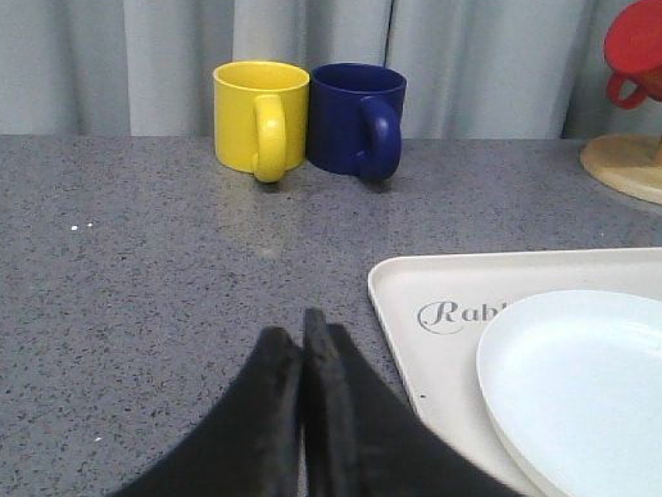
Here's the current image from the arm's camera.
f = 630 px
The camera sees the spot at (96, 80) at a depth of 0.621m.
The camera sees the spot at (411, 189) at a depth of 0.567m.
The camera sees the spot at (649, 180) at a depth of 0.590m.
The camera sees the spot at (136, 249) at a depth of 0.452m.
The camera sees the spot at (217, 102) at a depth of 0.561m.
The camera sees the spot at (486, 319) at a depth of 0.414m.
